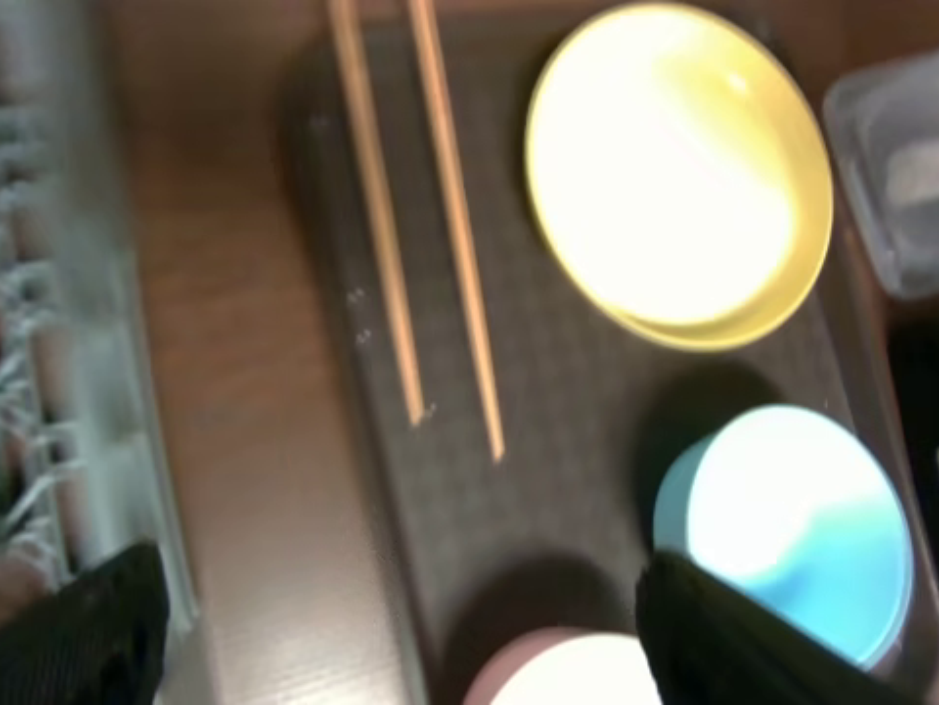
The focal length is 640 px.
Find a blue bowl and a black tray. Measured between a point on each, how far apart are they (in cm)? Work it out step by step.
Blue bowl: pixel (777, 508), depth ≈ 33.9 cm
Black tray: pixel (515, 537), depth ≈ 30.9 cm
Gap across the image ≈ 14.6 cm
Depth gap = 33.9 - 30.9 = 3.0 cm
Distance = sqrt(gap across the image^2 + depth gap^2) = sqrt(14.6^2 + 3.0^2) = 14.9 cm
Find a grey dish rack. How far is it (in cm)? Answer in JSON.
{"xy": [30, 480], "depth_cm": 25.1}
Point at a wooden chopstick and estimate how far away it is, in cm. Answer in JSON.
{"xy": [437, 96], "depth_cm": 32.0}
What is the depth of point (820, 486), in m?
0.319
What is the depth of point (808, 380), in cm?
36.0
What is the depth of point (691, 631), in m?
0.079
